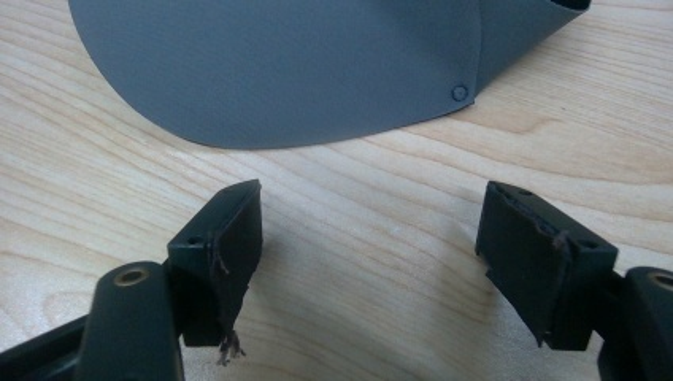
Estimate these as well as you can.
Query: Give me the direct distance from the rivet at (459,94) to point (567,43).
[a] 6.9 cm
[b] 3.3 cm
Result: a
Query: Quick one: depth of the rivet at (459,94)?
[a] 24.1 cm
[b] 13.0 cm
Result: b
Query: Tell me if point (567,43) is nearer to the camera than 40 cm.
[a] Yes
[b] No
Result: a
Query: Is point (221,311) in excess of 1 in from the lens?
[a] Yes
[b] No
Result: a
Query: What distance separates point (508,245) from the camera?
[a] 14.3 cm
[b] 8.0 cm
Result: b
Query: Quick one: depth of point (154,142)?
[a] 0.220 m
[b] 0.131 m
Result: b
